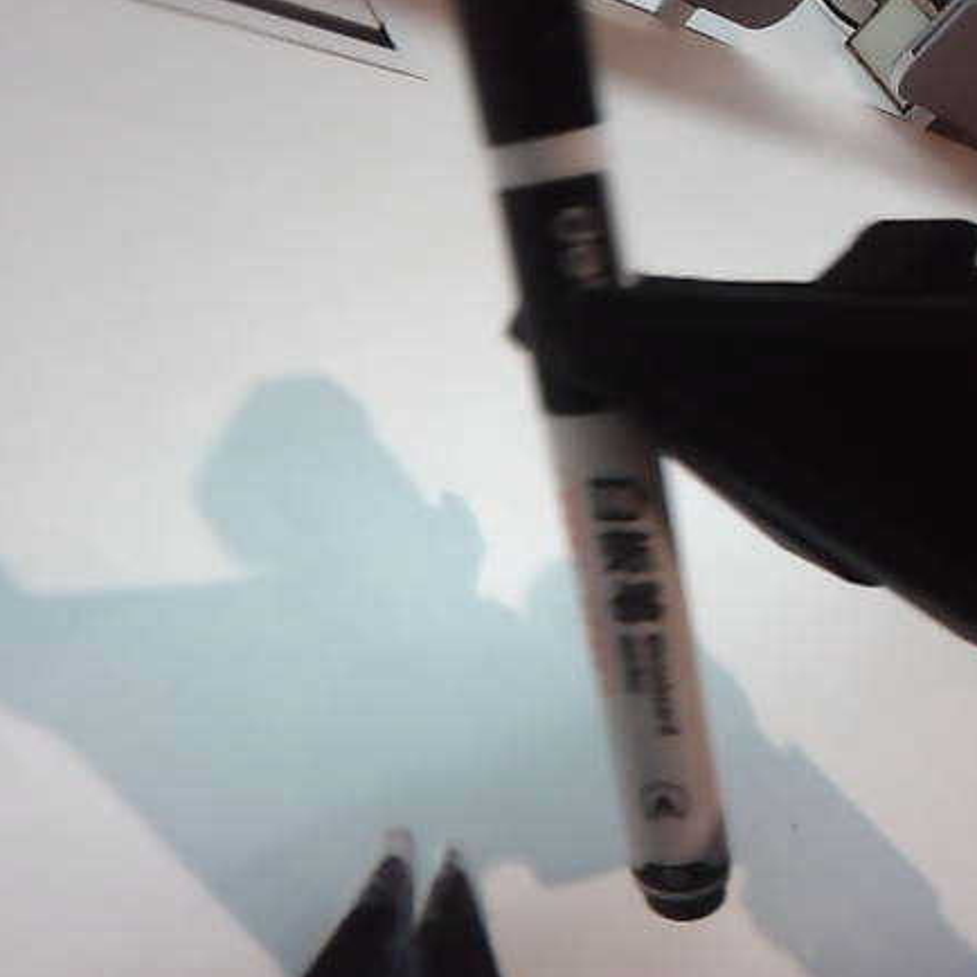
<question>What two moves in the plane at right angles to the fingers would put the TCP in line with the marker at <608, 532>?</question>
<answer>Right by 2.1 centimeters, then up by 0.9 centimeters.</answer>
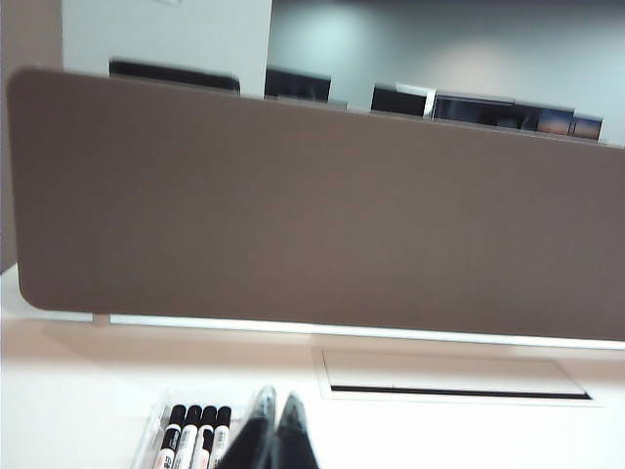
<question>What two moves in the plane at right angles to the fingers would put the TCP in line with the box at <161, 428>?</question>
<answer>Left by 15.9 centimeters, then down by 32.1 centimeters.</answer>
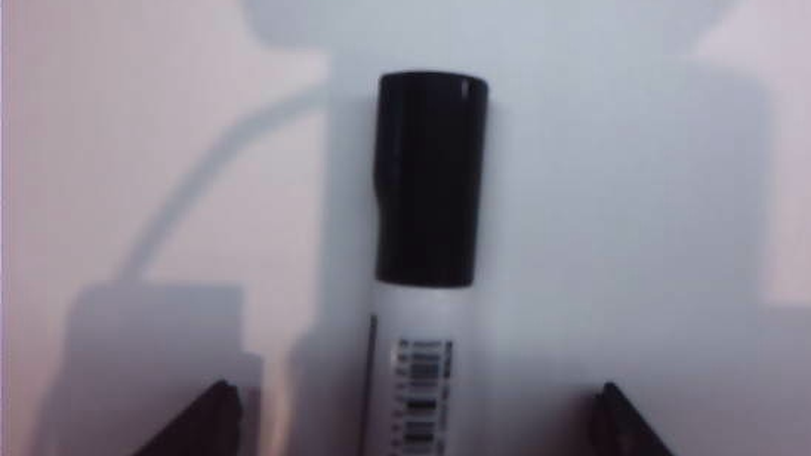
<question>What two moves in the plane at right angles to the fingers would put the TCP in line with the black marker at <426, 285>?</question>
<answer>Right by 0.1 centimeters, then up by 1.5 centimeters.</answer>
